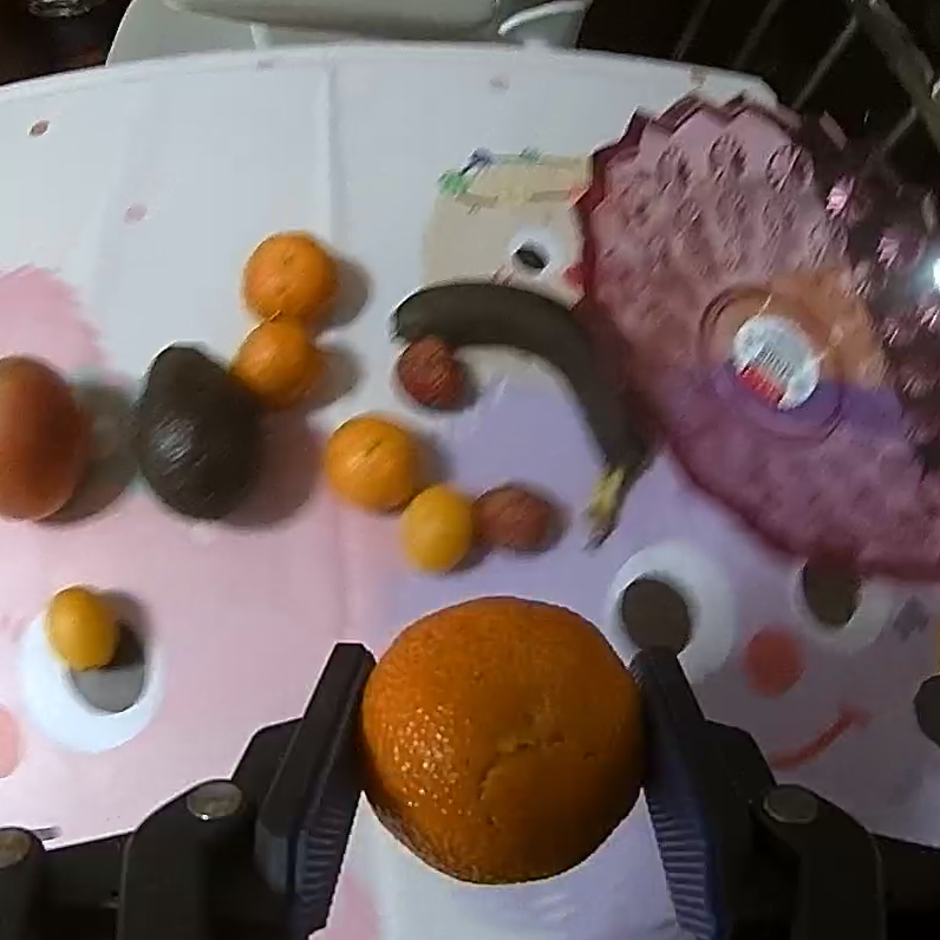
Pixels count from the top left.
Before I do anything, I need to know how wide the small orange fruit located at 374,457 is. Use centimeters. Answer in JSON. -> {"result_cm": 4.0}
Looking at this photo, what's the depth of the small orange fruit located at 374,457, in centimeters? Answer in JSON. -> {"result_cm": 28.8}
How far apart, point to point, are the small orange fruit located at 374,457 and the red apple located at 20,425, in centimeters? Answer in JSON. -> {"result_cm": 14.7}
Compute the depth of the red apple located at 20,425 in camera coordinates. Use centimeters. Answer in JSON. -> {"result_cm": 24.4}
